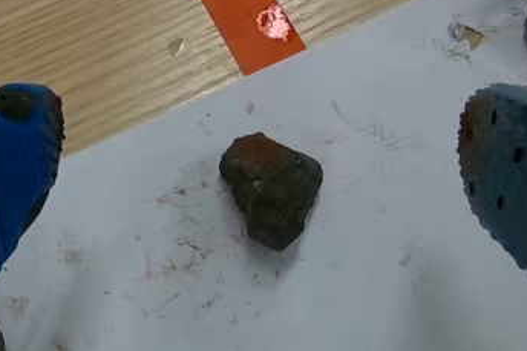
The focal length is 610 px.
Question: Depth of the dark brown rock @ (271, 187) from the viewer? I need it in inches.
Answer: 5.5 inches.

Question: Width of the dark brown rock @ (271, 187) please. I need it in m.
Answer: 0.025 meters.

